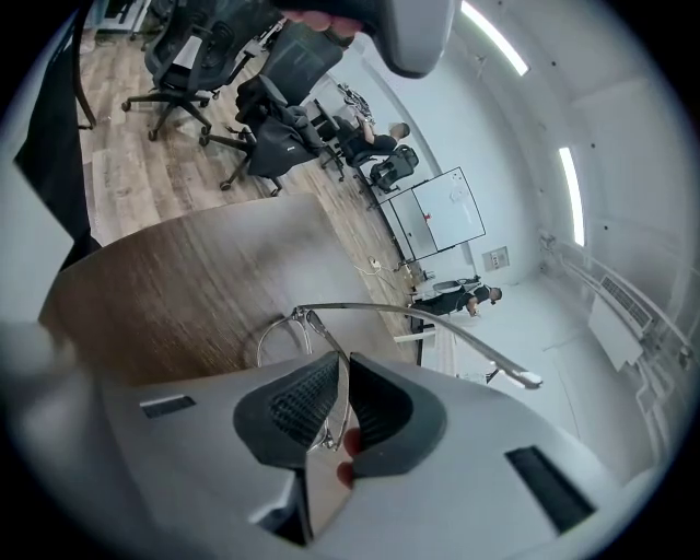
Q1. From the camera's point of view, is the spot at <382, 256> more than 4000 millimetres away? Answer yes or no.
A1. no

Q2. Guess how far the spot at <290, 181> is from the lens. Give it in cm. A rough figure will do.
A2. 138 centimetres

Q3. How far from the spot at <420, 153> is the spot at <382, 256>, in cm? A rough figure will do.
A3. 209 centimetres

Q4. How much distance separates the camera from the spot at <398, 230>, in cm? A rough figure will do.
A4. 337 centimetres

